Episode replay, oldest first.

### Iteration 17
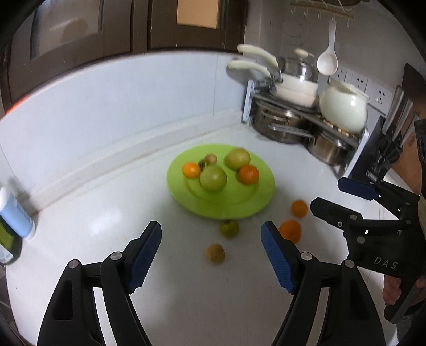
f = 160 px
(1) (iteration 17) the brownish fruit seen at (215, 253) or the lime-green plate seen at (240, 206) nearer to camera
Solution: brownish fruit

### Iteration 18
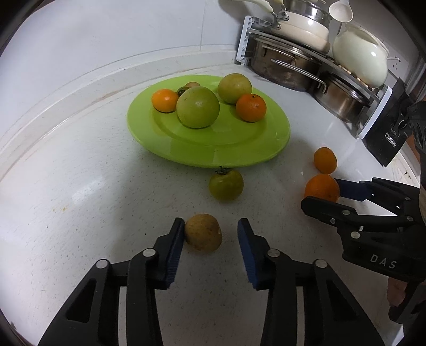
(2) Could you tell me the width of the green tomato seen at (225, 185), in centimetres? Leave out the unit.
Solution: 2.9
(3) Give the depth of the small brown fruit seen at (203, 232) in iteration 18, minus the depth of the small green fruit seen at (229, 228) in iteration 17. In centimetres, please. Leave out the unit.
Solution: -13.3
